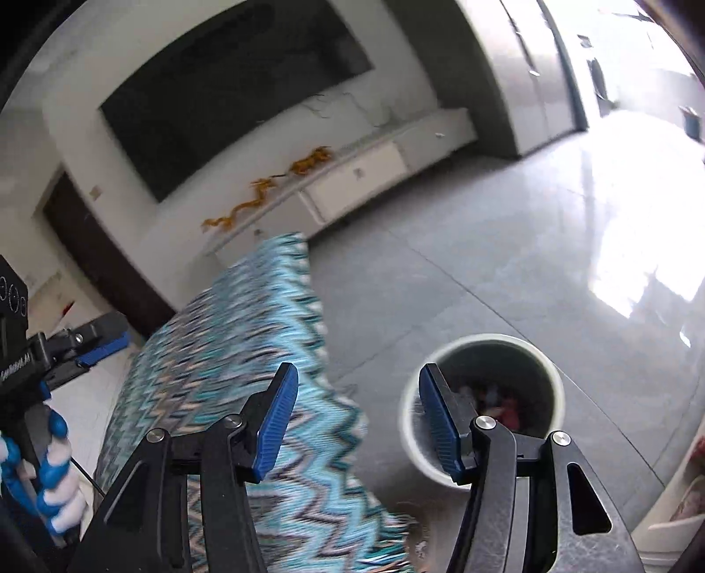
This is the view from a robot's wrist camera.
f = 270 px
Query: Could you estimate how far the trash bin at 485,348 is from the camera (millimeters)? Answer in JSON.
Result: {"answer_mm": 409}
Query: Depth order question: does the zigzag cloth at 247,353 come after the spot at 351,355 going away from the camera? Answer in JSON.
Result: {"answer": false}
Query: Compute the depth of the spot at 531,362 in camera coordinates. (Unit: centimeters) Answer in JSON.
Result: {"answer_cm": 34.5}
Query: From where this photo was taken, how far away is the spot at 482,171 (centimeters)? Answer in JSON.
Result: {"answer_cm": 136.0}
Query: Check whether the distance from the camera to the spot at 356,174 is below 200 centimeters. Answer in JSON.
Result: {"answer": true}
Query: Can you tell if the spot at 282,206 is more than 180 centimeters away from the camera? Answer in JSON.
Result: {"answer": false}
